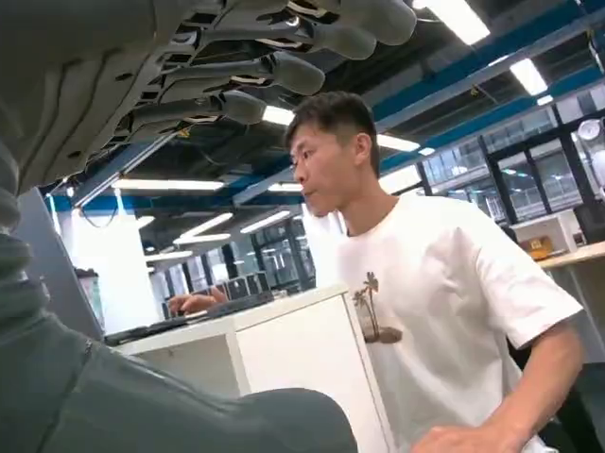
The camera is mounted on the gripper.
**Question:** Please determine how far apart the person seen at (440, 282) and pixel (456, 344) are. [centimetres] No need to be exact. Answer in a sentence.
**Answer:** Measured point to point, the person seen at (440, 282) and pixel (456, 344) are 12cm apart.

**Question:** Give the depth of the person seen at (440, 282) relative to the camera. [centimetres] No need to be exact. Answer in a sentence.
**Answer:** The range from the camera to the person seen at (440, 282) is 73cm.

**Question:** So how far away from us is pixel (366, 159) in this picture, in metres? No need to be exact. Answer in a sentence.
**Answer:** The distance from the camera to pixel (366, 159) is 0.80m.

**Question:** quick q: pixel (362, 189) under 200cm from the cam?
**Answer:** Yes

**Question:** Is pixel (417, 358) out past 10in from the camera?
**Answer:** Yes

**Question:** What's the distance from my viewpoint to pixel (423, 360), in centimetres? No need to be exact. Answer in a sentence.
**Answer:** Pixel (423, 360) sits 74cm from the camera.

